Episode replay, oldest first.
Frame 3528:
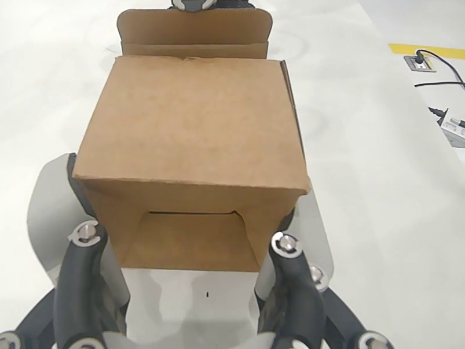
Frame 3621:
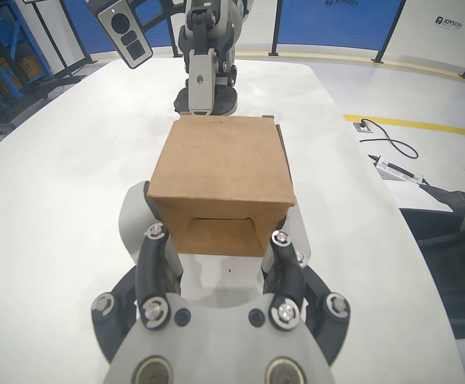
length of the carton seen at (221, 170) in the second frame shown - 11 centimeters.
